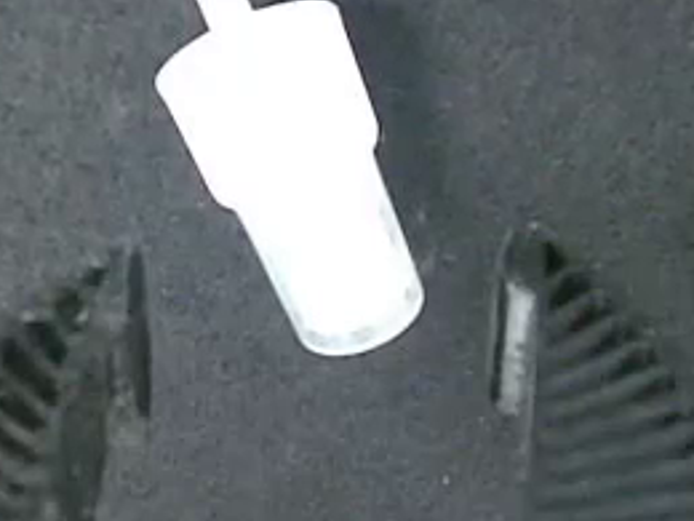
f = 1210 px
> If you measured straight from the point at [476, 180] to the point at [540, 508] with a ruler, what would you get, in cm? No need to be exact. Number only.
7
> is the point at [126, 495] further away than 40cm from cam
no
> How far back from the lens is the point at [631, 52], in cm? No need to be exact. Number only.
16
> How long would a straight line from the point at [126, 495] to the point at [631, 52] be, in cm? No need to be exact. Number only.
9
> Estimate depth: the point at [484, 217]. Answer in cm. No need to be exact. Number only.
17
> what is distance of the point at [476, 180] to the camera
Answer in cm. No need to be exact. Number only.
16
> For this photo, is the point at [444, 212] or the point at [540, 508] closer to the camera?
point at [540, 508]
> Roughly how far is the point at [423, 284] from the point at [444, 212] in the actual scene, in cm? No need to be exact. Number only.
1
